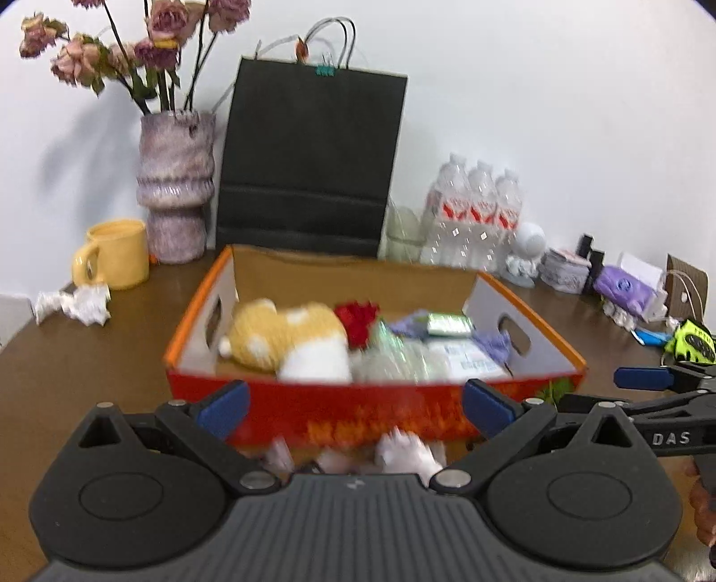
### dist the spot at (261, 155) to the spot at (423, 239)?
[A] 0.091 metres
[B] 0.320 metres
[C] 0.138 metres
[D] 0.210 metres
[B]

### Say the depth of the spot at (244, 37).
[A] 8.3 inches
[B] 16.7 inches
[B]

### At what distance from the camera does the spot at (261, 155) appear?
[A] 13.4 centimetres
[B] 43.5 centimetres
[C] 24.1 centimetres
[B]

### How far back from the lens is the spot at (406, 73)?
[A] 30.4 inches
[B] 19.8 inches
[B]

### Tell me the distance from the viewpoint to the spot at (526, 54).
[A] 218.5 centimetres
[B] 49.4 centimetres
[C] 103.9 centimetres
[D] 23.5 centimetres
[B]

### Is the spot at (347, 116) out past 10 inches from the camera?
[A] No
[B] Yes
[B]

